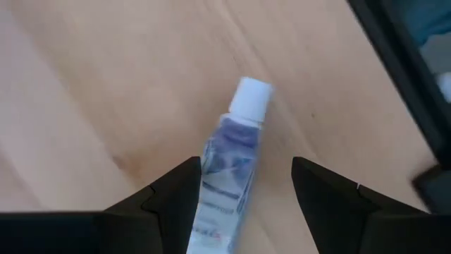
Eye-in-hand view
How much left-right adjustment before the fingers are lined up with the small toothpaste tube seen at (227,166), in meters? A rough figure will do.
Left by 0.01 meters
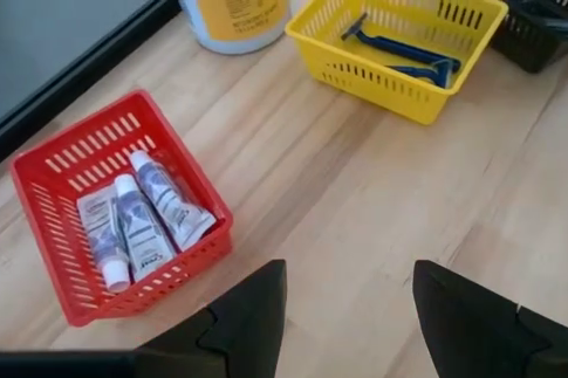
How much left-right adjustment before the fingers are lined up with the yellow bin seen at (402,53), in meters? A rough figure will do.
Right by 0.07 meters
